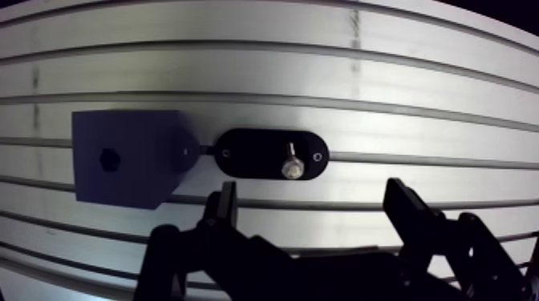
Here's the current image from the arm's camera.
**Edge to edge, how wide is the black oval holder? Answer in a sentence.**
Width-wise, the black oval holder comes in at 1.8 inches.

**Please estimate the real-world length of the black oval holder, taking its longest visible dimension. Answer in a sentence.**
The maximum extent of the black oval holder is roughly 4.3 inches.

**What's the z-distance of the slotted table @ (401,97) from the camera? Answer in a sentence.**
The camera is separated from the slotted table by 10.9 inches.

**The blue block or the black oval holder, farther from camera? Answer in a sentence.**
From the camera's viewpoint, the farther of the blue block and the black oval holder is the black oval holder.

